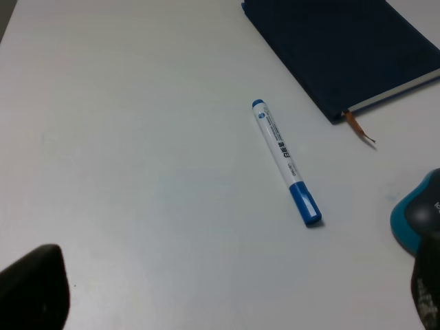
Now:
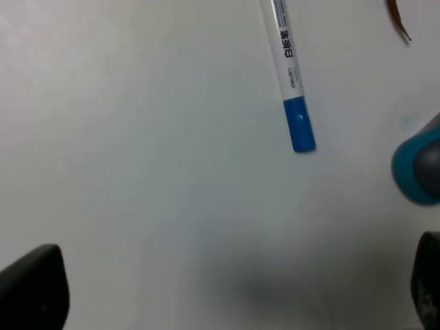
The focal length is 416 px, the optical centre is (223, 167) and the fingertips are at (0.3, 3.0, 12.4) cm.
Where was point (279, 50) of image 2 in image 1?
[279, 153]
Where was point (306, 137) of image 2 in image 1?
[312, 210]
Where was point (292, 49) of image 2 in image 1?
[288, 153]
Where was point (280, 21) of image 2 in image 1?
[277, 137]
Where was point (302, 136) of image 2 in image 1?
[309, 209]
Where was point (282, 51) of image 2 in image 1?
[281, 154]
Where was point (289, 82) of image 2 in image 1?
[290, 172]
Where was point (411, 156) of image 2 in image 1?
[403, 210]
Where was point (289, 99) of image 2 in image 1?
[292, 184]
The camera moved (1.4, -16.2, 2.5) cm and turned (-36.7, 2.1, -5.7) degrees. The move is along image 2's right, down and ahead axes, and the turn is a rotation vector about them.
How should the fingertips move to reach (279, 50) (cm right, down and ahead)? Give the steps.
Match in image 1: (279, 153)
Lens distortion: small
With the camera's turn undone = (279, 153) rotated by (36.7, -2.1, 5.7) degrees = (294, -156)
Parallax in y = -156 - 50 = -206 px
Pixels from centre = -156 - 167 = -323 px
Depth = (focal length × move down - pixels from centre × move ahead) / parallax = (416 × (-16.2) - (-323) × 2.5) / (-206) = (-6739.2 - (-807.5)) / (-206) = -5931.7 / (-206) = 28.8 cm
Right of the camera = (x - centre x) × depth / focal length = (279 - 223) × 28.8 / 416 = 3.9 cm
Down from the camera = (y - centre y) × depth / focal length = (50 - 167) × 28.8 / 416 = -8.1 cm
From the fingertips = (right, down, depth) - fingertips = (3.9, -8.1, 28.8) - (0.3, 3.0, 12.4) = (3.6, -11.1, 16.4) cm
Would closing now pinch that exact spot? no
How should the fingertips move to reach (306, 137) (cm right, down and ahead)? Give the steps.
Match in image 1: (312, 210)
Lens distortion: small
With the camera's turn undone = (312, 210) rotated by (36.7, -2.1, 5.7) degrees = (317, -70)
Parallax in y = -70 - 137 = -207 px
Pixels from centre = -70 - 167 = -237 px
Depth = (focal length × move down - pixels from centre × move ahead) / parallax = (416 × (-16.2) - (-237) × 2.5) / (-207) = (-6739.2 - (-592.5)) / (-207) = -6146.7 / (-207) = 29.7 cm
Right of the camera = (x - centre x) × depth / focal length = (306 - 223) × 29.7 / 416 = 5.9 cm
Down from the camera = (y - centre y) × depth / focal length = (137 - 167) × 29.7 / 416 = -2.1 cm
From the fingertips = (right, down, depth) - fingertips = (5.9, -2.1, 29.7) - (0.3, 3.0, 12.4) = (5.6, -5.1, 17.3) cm
Would closing now pinch that exact spot? no
